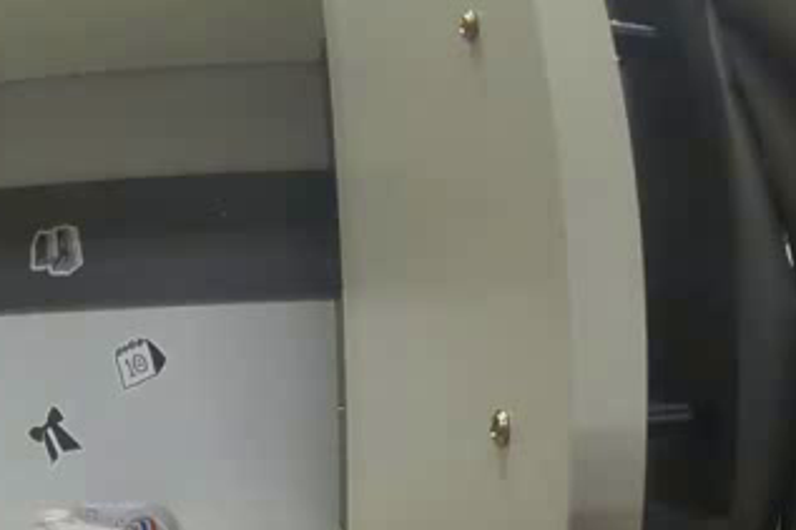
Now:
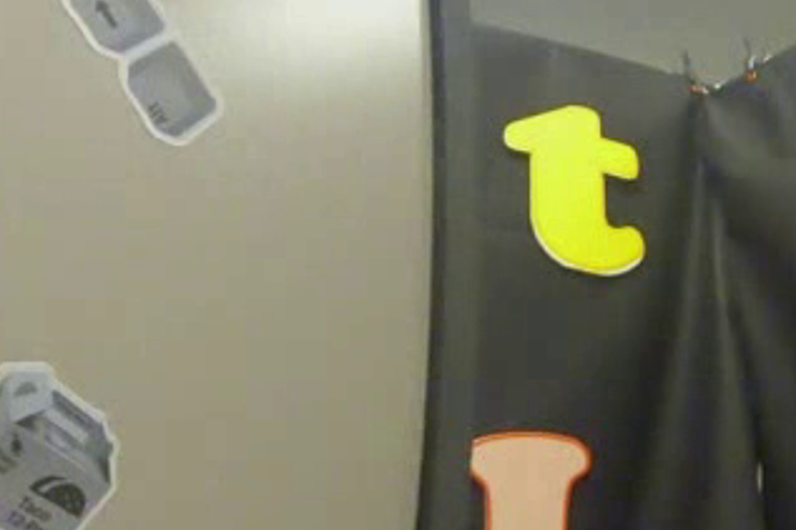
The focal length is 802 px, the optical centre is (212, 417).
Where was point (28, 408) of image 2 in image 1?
moved
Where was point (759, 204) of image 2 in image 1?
out of view
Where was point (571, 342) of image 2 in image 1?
hidden
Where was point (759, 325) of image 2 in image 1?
[763, 103]
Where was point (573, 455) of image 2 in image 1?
hidden
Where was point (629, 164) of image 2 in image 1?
out of view
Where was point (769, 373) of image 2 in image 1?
[779, 146]
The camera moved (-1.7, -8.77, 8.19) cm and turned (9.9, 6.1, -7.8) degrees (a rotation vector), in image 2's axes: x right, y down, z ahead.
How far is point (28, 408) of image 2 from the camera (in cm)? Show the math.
In image 1: it moved, so can't triangulate
Depth ≈ 24.3 cm
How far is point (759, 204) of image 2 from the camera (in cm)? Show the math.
In image 1: out of view, so can't triangulate
Depth ≈ 81.7 cm
